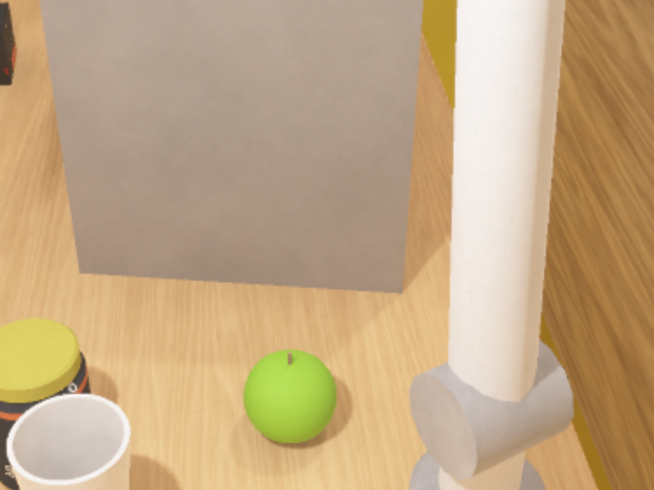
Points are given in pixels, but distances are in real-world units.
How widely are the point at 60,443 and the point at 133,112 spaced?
26.7cm

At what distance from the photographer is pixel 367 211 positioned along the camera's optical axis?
850mm

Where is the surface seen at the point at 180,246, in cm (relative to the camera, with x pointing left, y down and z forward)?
(12.0, 0.1, 88.6)

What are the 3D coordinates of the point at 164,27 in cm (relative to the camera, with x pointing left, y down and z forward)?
(11.6, -15.5, 76.5)

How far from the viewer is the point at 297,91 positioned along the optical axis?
789mm

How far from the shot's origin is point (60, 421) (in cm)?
65.1

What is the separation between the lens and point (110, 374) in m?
0.817

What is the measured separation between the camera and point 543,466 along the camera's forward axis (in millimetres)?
754

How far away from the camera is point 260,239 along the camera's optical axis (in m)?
0.875

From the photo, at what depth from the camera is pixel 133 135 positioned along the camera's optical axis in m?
0.823

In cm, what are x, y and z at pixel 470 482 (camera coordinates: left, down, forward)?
(-8.5, 14.2, 65.9)

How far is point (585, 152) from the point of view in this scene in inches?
66.91

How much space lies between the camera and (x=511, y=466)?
0.652 meters
